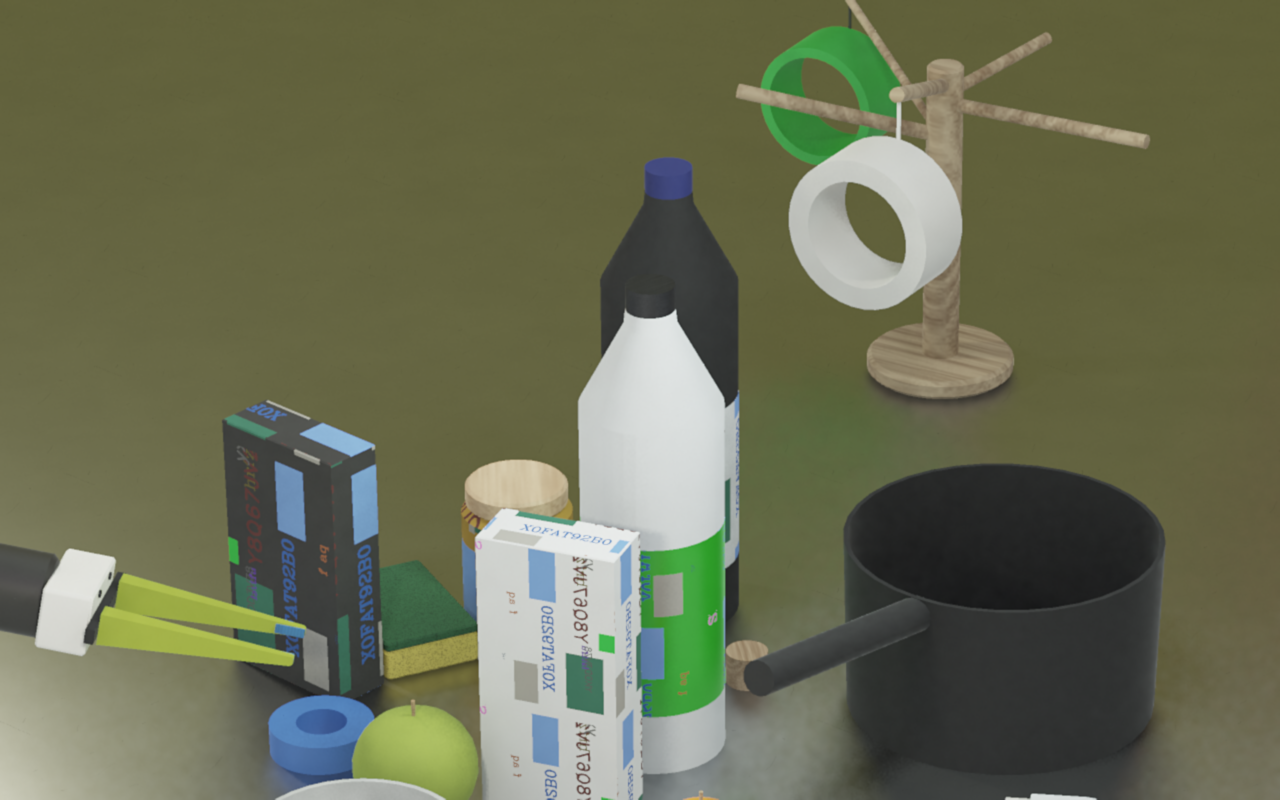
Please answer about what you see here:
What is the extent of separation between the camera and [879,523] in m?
3.08

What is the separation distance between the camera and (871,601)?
297.4 cm

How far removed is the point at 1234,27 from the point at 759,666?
142.3 cm

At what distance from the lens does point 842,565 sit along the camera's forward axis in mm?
3225

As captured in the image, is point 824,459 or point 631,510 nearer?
point 631,510

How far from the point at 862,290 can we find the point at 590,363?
0.33 meters

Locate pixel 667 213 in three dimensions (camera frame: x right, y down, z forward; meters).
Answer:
(0.017, -0.117, 3.041)

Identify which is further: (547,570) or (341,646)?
(341,646)

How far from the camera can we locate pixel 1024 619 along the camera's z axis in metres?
2.93

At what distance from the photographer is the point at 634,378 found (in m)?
2.88

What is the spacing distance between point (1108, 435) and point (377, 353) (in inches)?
21.20

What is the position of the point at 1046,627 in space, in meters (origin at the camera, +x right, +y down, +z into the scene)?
(0.246, 0.137, 2.931)

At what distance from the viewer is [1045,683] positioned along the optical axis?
2.95 metres

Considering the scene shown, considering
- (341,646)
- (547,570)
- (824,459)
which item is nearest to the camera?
(547,570)

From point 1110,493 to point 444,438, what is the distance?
21.50 inches

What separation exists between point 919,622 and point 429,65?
121.9cm

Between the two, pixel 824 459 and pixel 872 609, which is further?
pixel 824 459

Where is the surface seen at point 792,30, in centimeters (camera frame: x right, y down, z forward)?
(12.8, -31.1, 408.9)

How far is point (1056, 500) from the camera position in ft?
10.18

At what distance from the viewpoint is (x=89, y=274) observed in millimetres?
3657

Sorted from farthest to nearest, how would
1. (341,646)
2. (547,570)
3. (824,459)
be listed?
1. (824,459)
2. (341,646)
3. (547,570)

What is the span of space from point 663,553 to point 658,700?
0.10m

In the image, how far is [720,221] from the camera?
373.4cm
